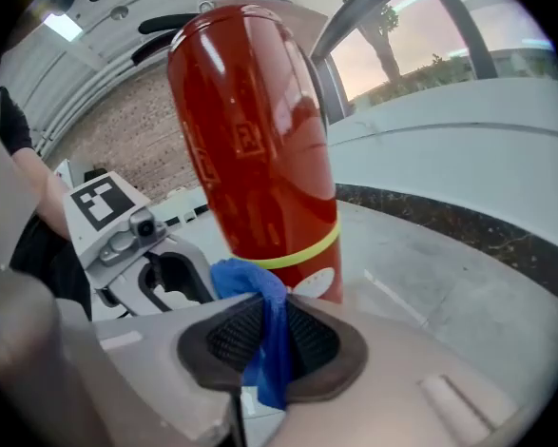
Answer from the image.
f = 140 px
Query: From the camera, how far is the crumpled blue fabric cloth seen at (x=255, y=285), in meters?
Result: about 0.105 metres
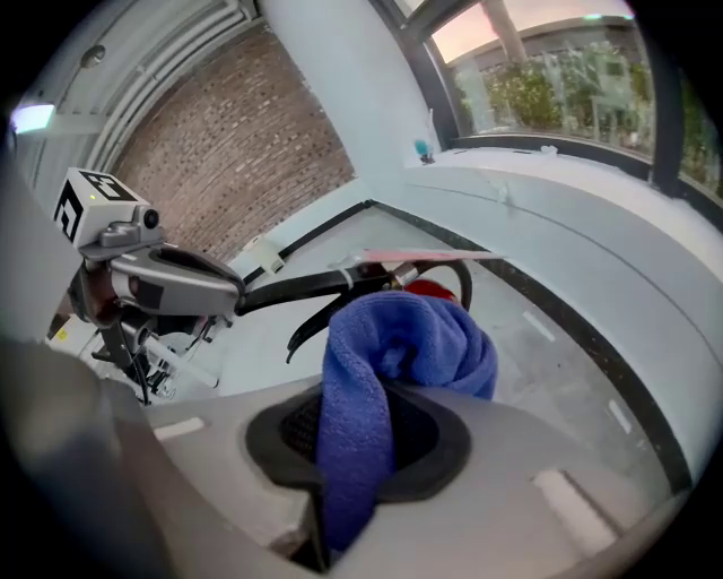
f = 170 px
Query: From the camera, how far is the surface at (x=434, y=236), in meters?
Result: about 0.904 metres
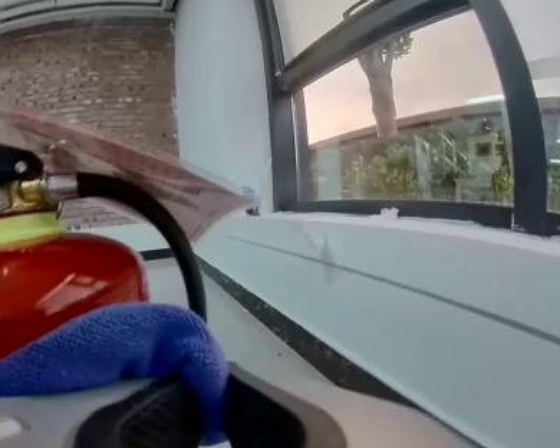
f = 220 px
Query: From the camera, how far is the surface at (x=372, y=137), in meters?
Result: about 0.817 metres
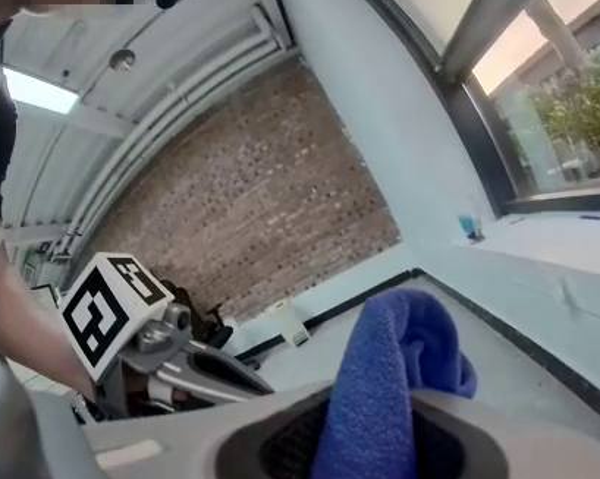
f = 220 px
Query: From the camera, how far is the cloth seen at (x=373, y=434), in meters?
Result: about 0.049 metres
